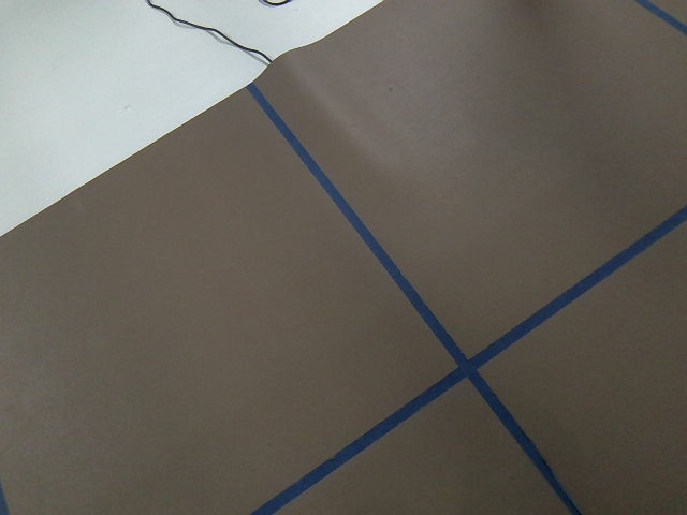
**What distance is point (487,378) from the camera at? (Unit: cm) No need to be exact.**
I'd say 41 centimetres.

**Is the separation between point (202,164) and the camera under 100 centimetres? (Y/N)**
Y

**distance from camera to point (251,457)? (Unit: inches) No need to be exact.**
It's roughly 16 inches from the lens.

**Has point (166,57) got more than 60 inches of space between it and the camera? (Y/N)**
N

